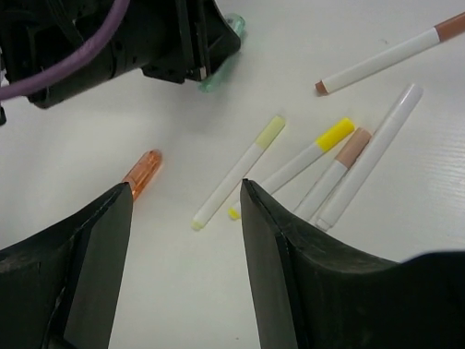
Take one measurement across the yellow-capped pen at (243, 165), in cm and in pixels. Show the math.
True size: about 12.4 cm
Edges: (193, 228), (282, 117)
Apparent size = sqrt((282 - 193)^2 + (228 - 117)^2) = 142 px
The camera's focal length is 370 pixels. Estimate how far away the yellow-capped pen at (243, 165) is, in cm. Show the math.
Depth = focal length * true size / apparent size = 370 * 12.4 / 142 = 32.3 cm
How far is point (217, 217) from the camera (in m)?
0.318
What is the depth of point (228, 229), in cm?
30.7
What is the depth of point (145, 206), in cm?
37.1
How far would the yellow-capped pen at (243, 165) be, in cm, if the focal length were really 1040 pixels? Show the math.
Depth = focal length * true size / apparent size = 1040 * 12.4 / 142 = 90.8 cm
